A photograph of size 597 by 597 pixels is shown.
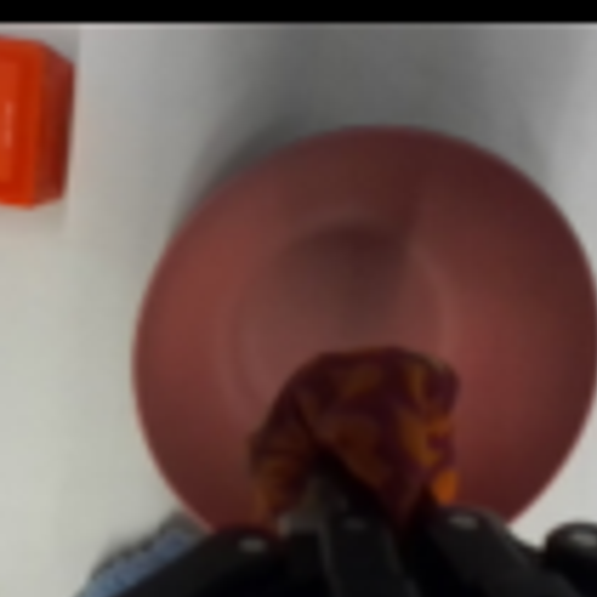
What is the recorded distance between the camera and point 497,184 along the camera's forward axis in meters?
0.26

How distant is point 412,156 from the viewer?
25.8cm

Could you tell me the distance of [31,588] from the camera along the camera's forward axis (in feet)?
1.05

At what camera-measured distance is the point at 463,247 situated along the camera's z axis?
0.29 m

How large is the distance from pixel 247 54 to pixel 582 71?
0.14 m

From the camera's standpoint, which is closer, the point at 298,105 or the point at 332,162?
the point at 332,162

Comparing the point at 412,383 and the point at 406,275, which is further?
the point at 406,275

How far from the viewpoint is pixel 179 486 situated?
25.6 centimetres

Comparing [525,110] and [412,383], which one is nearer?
[412,383]

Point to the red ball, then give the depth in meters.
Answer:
(361, 429), 0.136 meters

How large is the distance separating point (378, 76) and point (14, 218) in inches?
6.45

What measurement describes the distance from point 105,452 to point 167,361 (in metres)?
0.08

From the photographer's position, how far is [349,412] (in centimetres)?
13.9

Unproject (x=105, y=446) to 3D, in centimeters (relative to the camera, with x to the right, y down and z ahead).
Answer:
(-9.1, 7.0, 31.3)

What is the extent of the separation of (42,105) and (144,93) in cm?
5.6

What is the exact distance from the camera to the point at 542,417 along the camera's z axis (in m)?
0.28

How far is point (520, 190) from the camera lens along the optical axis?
0.25 meters

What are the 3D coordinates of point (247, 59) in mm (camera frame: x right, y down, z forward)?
(-22, -96, 294)
